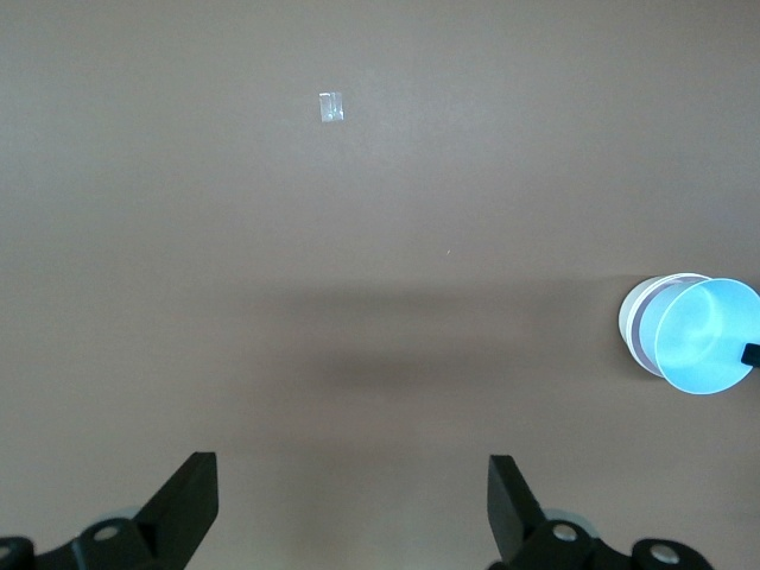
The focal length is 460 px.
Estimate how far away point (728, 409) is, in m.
0.574
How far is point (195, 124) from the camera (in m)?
0.515
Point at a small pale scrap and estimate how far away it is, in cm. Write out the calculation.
Location: (330, 101)
Opposite edges: (330, 93), (333, 121)
Span in pixels = √((333 - 330)² + (121 - 93)²) = 28 px
Actual span ≈ 3.0 cm
Distance from the camera = focal length × actual span / span in pixels = 460 × 3.0 / 28 = 49.3 cm
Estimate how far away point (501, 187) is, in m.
0.522
